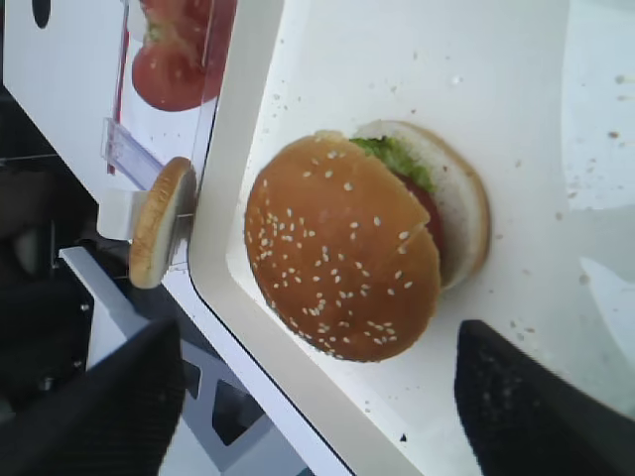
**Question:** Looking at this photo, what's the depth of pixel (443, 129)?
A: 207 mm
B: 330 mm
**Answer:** A

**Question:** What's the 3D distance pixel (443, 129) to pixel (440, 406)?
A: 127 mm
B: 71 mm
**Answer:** A

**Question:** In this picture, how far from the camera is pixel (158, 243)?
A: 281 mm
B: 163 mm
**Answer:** A

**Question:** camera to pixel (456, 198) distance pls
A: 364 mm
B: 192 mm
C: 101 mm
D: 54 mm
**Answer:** B

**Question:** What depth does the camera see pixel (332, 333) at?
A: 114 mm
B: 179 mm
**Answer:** B

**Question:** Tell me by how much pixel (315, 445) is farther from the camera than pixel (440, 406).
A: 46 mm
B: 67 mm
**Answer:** B

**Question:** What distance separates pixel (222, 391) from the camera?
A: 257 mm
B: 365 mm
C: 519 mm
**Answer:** C

